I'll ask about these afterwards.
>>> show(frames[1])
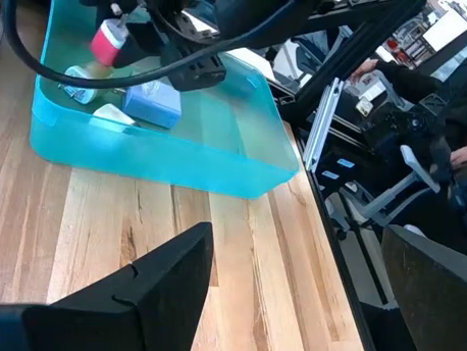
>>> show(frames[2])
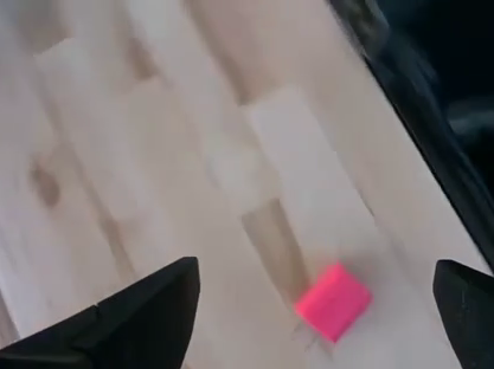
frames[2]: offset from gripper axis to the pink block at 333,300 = right by 0.021m and down by 0.074m
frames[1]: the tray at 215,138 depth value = 0.424m
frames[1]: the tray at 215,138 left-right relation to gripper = left
